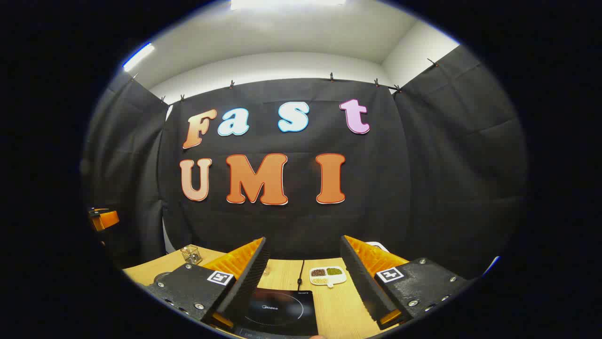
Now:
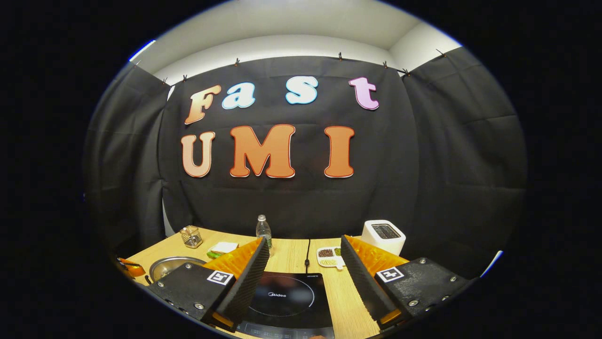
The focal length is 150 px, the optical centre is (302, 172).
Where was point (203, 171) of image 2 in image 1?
[201, 196]
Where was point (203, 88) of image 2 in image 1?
[200, 112]
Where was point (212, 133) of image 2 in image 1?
[209, 160]
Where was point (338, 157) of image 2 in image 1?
[329, 185]
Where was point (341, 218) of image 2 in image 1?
[333, 241]
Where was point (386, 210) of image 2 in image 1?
[377, 232]
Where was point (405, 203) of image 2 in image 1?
[397, 223]
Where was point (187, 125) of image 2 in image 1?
[185, 150]
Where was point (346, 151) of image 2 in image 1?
[337, 178]
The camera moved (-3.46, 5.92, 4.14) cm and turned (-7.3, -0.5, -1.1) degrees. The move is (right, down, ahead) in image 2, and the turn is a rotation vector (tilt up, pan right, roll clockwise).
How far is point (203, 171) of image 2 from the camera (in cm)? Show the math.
Match in image 1: (201, 196)
Lens distortion: too large to triangulate
Depth: about 77.5 cm
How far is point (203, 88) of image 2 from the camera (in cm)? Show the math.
Match in image 1: (200, 112)
Lens distortion: too large to triangulate
Depth: about 76.3 cm
